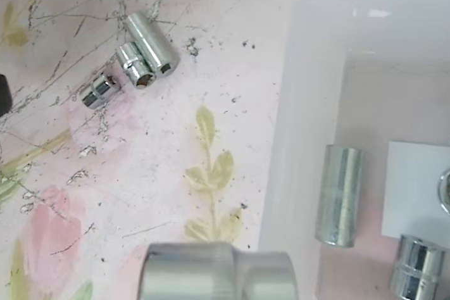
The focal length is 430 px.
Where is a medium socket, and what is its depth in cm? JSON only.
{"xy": [146, 34], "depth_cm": 29.6}
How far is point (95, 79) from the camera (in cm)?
31.2
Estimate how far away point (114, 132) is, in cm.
31.4
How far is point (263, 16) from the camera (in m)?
0.272
